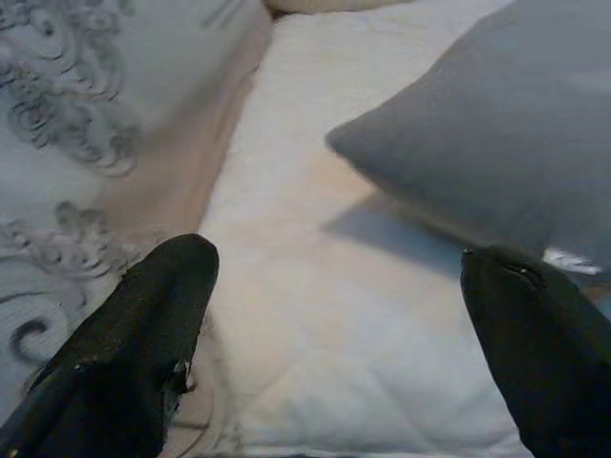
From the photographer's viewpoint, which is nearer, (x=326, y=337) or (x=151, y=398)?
(x=151, y=398)

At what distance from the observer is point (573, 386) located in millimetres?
63

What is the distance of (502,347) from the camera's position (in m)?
0.083

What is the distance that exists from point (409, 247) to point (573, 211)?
133 millimetres

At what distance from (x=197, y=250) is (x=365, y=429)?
235 mm

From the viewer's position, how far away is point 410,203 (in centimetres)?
30.2

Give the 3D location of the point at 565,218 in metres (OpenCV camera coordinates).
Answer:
(0.158, -0.008, 0.236)

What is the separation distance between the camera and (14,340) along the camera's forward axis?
0.147 m

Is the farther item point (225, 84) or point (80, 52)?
point (225, 84)

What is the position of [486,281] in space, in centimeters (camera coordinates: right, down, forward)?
(4.1, 1.2, 8.9)

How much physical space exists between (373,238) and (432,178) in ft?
0.322

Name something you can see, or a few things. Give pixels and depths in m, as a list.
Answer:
- pale tag (571, 260): 0.238 m

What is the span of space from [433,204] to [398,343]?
10.6 centimetres

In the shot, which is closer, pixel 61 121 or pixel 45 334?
pixel 45 334

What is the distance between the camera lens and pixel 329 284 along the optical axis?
0.324 m

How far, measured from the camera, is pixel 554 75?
255mm

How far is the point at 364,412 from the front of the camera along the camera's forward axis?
274 millimetres

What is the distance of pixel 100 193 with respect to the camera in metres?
0.324
